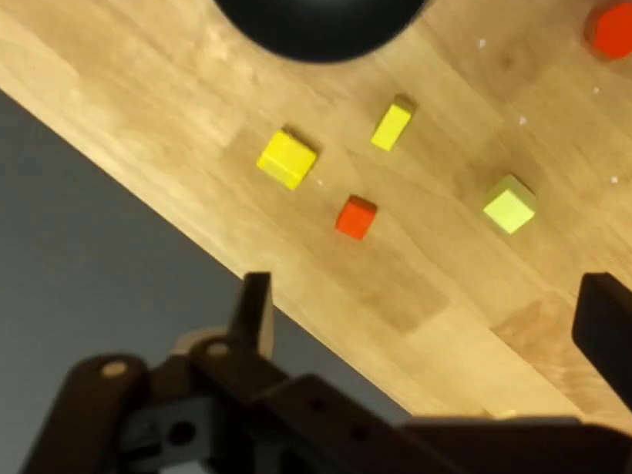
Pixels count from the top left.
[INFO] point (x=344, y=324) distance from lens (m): 0.604
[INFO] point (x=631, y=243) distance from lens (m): 0.496
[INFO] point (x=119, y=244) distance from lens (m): 0.919
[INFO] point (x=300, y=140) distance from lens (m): 0.511
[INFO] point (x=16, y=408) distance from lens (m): 0.832
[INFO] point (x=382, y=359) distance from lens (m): 0.616
